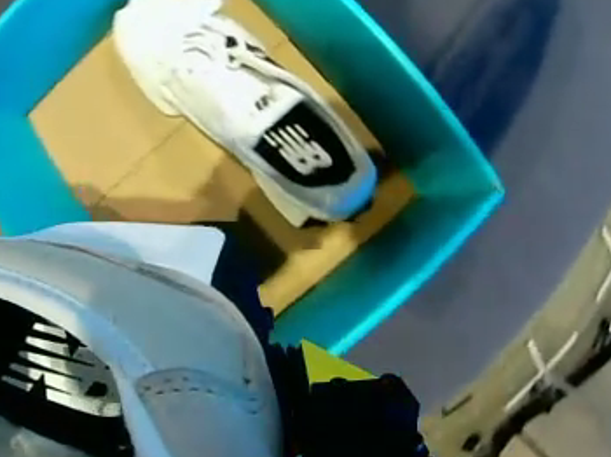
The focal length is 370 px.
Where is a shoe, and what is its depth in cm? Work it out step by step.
Pixel: (194, 61)
Edge pixels: (212, 138), (283, 69)
Apparent span = sqrt((283 - 212)^2 + (138 - 69)^2) = 99 px
Real span ≈ 7.4 cm
Depth = focal length * real span / apparent span = 370 * 7.4 / 99 = 27.7 cm
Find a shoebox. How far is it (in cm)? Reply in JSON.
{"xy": [58, 136], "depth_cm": 35.5}
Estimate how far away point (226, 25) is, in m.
0.293
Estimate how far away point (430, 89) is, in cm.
22.3
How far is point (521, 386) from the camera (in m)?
1.164
